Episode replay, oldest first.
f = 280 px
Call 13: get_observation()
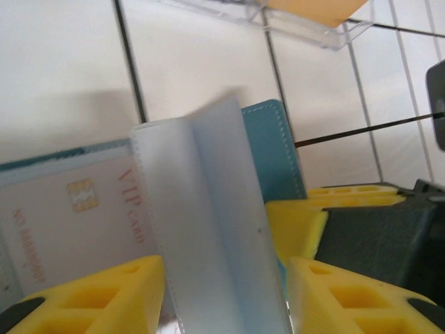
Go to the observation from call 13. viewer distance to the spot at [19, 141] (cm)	10.8
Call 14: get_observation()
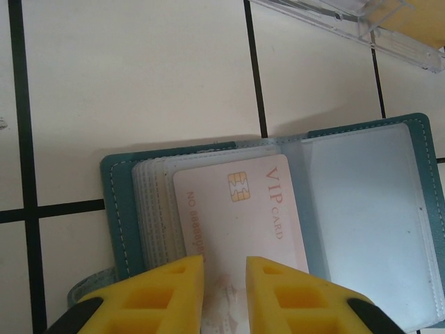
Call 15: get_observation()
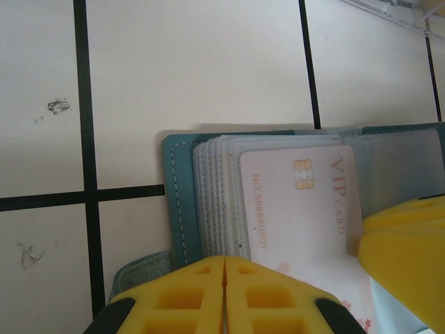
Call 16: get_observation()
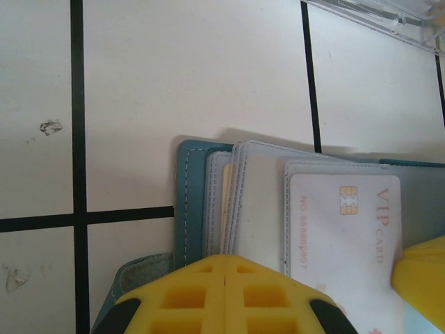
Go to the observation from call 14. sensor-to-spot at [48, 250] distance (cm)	9.3
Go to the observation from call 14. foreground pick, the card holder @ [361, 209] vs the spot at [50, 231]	spot at [50, 231]
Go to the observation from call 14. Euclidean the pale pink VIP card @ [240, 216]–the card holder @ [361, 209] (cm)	6.3
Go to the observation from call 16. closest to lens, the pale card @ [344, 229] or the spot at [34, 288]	spot at [34, 288]
